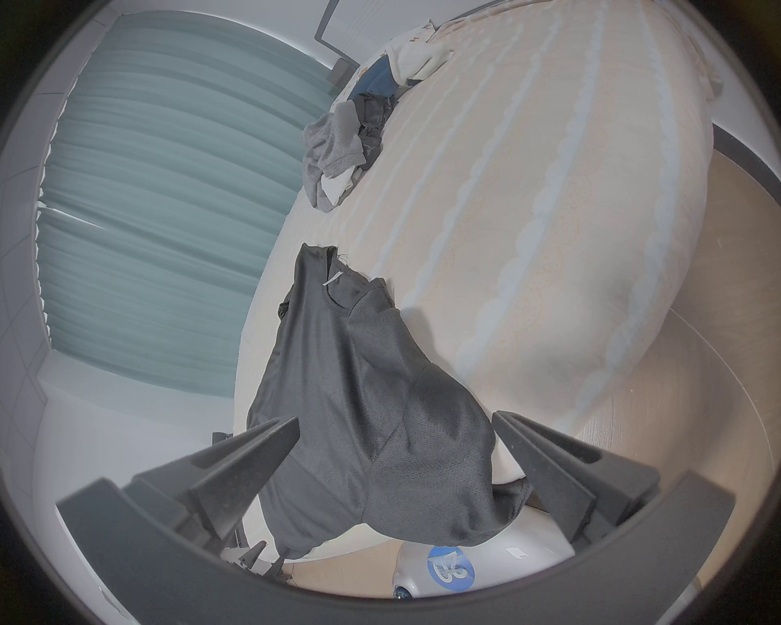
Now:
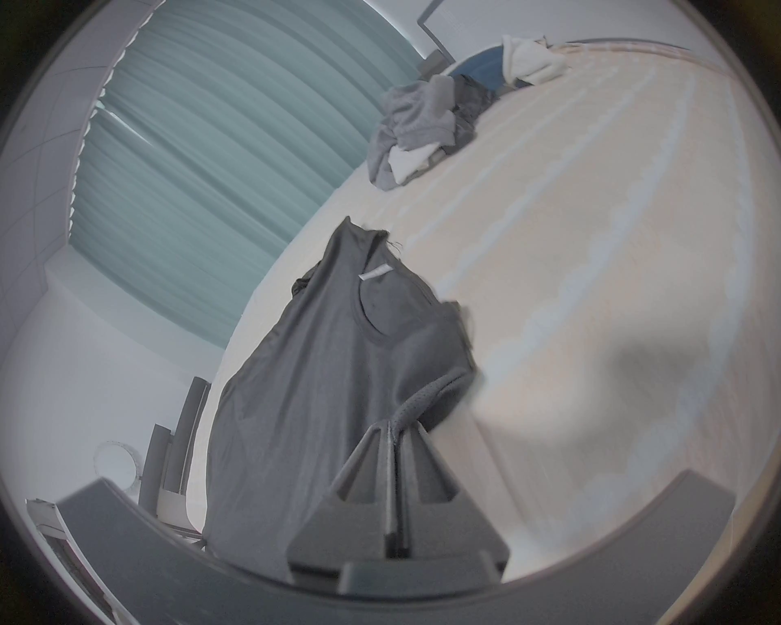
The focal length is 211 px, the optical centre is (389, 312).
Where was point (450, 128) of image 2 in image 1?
[359, 151]
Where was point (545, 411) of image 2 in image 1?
[432, 320]
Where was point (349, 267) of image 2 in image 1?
[316, 279]
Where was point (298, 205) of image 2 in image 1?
[259, 242]
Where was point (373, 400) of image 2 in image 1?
[351, 356]
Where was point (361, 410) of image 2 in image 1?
[346, 364]
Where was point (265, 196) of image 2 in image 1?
[224, 242]
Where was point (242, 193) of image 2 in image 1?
[203, 246]
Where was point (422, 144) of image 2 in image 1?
[342, 170]
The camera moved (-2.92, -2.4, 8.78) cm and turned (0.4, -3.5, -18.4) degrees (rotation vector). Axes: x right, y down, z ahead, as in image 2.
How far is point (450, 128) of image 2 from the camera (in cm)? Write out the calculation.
Match in image 1: (359, 151)
Lens distortion: too large to triangulate
Depth ≈ 24.2 cm
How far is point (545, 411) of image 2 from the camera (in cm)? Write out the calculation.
Match in image 1: (432, 320)
Lens distortion: too large to triangulate
Depth ≈ 7.4 cm
